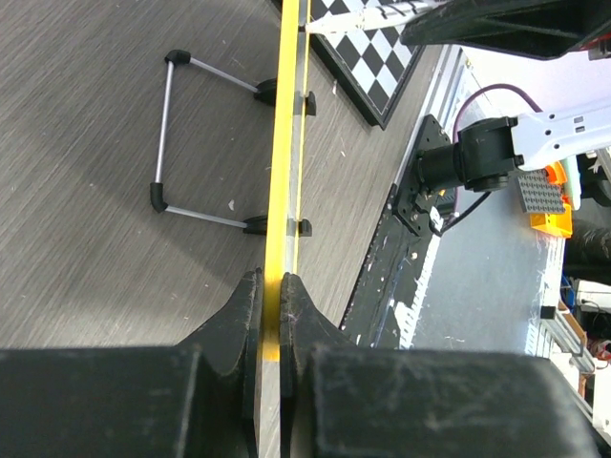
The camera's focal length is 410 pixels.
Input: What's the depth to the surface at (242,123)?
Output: ~42.4 cm
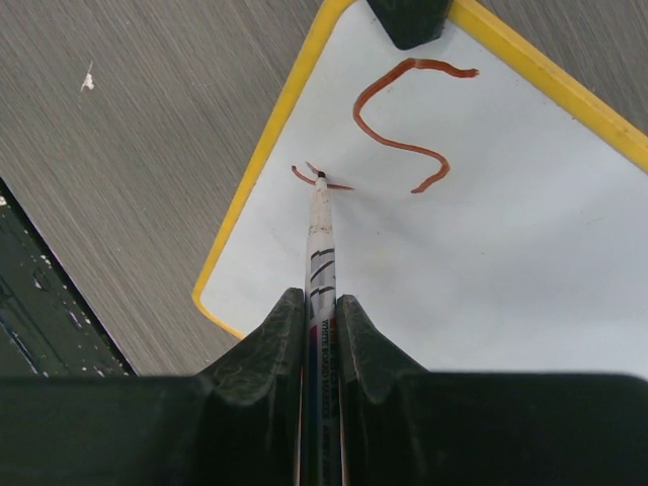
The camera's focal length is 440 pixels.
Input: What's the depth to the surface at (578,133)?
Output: ~12.2 cm
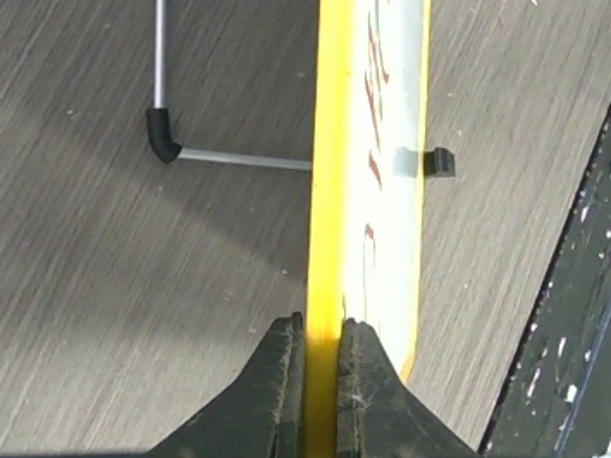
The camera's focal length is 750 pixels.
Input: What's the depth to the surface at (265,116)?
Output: ~38.5 cm
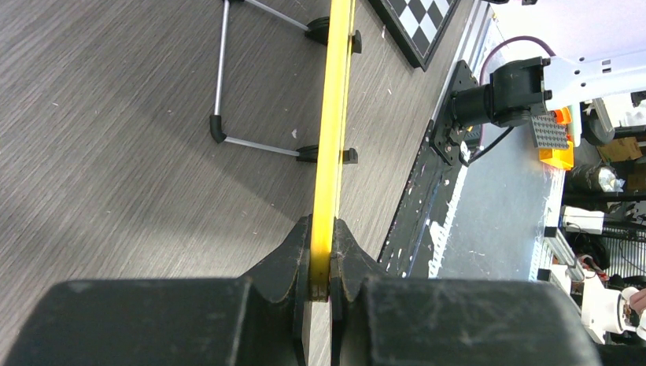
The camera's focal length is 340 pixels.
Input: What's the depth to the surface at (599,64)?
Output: ~42.8 cm
